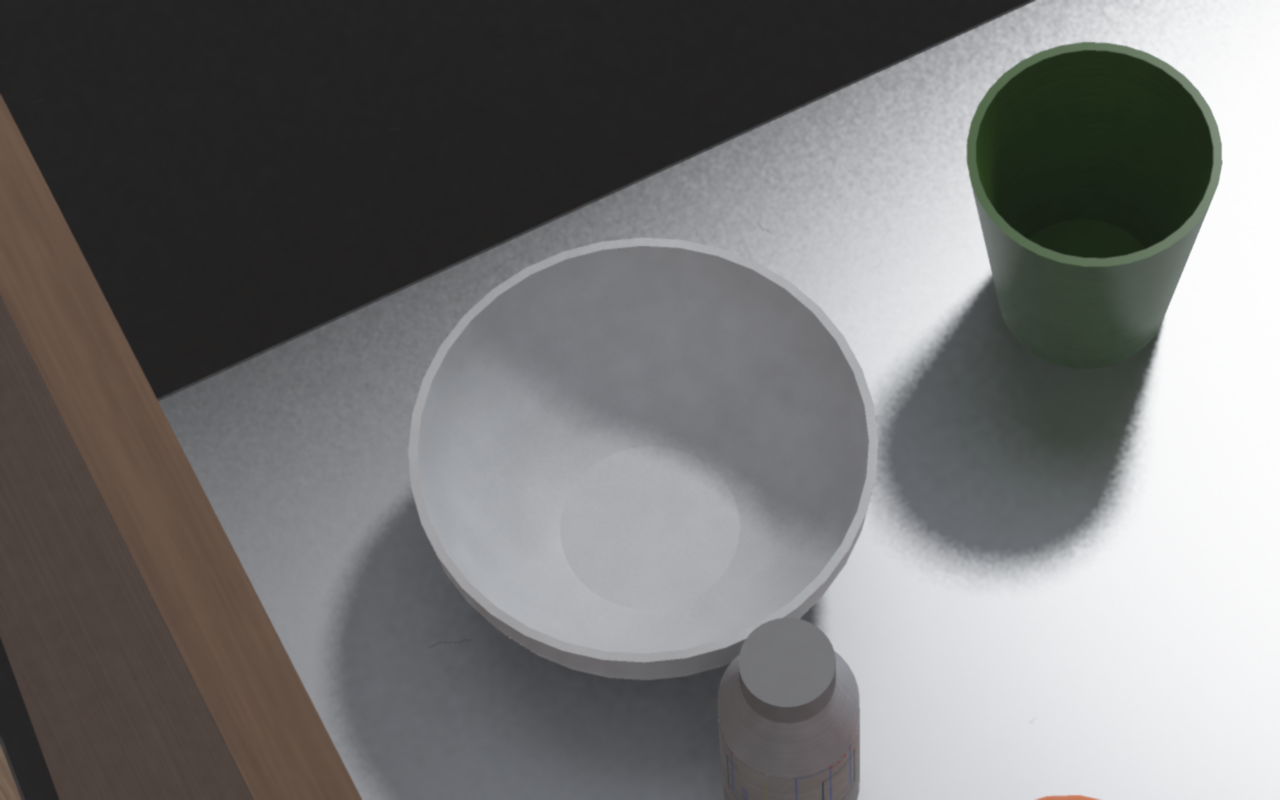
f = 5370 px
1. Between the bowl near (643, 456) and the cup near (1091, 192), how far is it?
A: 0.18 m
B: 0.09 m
A: 0.18 m
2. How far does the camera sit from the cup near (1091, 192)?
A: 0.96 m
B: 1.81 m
B: 1.81 m
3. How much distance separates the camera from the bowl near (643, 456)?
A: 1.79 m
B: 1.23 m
A: 1.79 m
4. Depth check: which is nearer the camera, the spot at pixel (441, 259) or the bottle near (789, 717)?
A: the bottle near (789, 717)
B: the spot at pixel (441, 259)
A: the bottle near (789, 717)
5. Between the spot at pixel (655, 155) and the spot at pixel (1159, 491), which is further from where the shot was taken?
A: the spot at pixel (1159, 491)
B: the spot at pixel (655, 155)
B: the spot at pixel (655, 155)
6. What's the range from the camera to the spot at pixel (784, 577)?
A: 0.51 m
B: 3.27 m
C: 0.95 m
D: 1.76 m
D: 1.76 m
